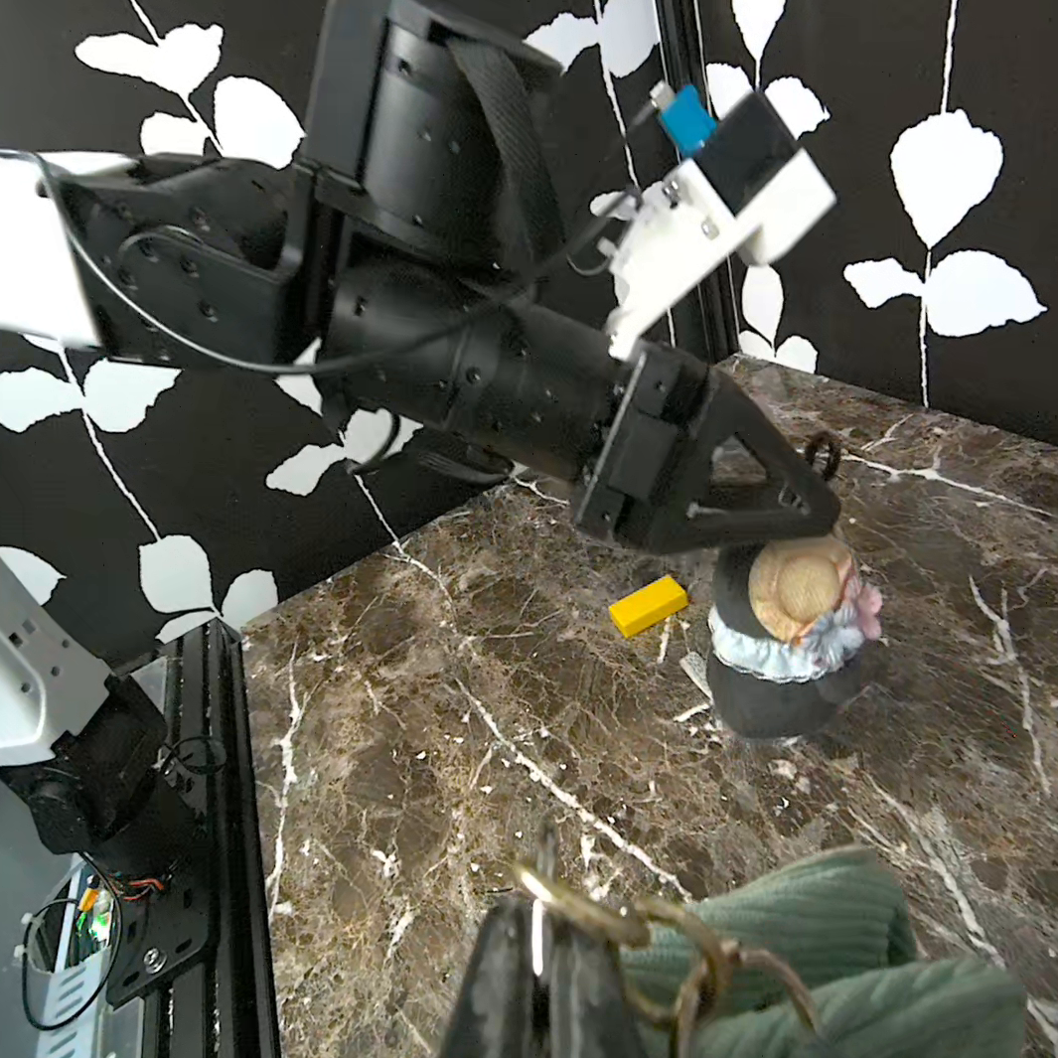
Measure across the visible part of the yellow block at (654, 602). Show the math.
True size ≈ 6.2 cm
Endpoints: (615, 624), (682, 588)
Size in pixels = √((682 - 615)² + (624 - 588)²) = 76 px
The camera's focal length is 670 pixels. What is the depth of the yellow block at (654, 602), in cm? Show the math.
Depth = focal length × true size / size in pixels = 670 × 6.2 / 76 = 54.7 cm
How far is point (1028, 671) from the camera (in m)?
0.413
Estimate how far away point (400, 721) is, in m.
0.547
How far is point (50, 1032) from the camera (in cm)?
42.7
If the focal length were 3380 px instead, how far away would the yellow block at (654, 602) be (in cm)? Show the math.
Depth = focal length × true size / size in pixels = 3380 × 6.2 / 76 = 275.7 cm
